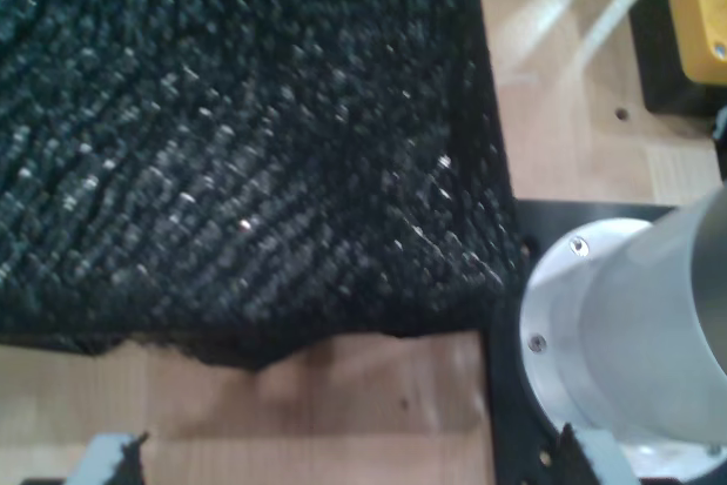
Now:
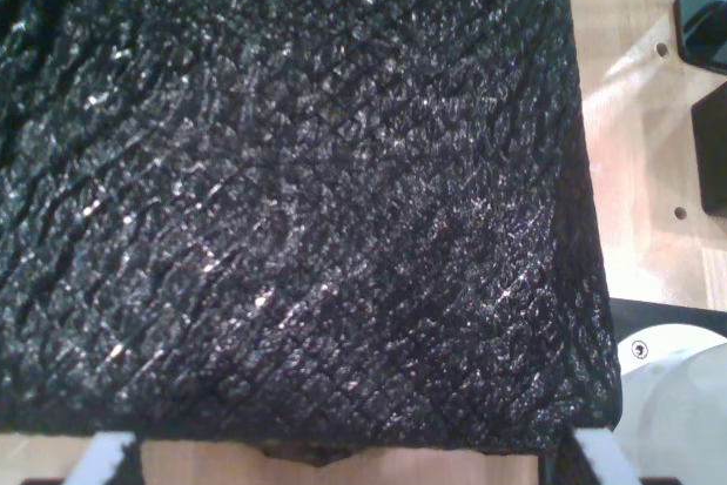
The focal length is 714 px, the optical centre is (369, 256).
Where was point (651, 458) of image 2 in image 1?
[584, 342]
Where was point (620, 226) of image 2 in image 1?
[559, 131]
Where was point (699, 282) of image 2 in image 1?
[644, 179]
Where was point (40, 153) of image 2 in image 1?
out of view
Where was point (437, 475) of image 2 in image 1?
[385, 379]
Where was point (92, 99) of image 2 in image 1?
out of view
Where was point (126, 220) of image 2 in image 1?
[22, 139]
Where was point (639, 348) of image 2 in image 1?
[578, 244]
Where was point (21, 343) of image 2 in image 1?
out of view
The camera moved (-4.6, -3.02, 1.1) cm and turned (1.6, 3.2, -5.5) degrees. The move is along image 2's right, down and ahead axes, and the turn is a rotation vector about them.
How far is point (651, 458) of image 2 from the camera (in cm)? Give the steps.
In image 1: (584, 342)
Lens distortion: small
Corrected for the turn = (584, 342) rotated by (-1.6, -3.2, 5.5) degrees = (532, 379)
Disparity in x = 532 − 651 = -119 px
Pixels from centre = 532 − 369 = 163 px
Depth = (focal length × move right − pixels from centre × move ahead) / disparity = (714 × (-4.6) − 163 × 1.1) / (-119) = (-3284.4 − 179.3) / (-119) = -3463.7 / (-119) = 29.1 cm
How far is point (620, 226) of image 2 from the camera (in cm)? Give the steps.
In image 1: (559, 131)
Lens distortion: small
Corrected for the turn = (559, 131) rotated by (-1.6, -3.2, 5.5) degrees = (526, 170)
Disparity in x = 526 − 620 = -94 px
Pixels from centre = 526 − 369 = 157 px
Depth = (focal length × move right − pixels from centre × move ahead) / disparity = (714 × (-4.6) − 157 × 1.1) / (-94) = (-3284.4 − 172.7) / (-94) = -3457.1 / (-94) = 36.8 cm
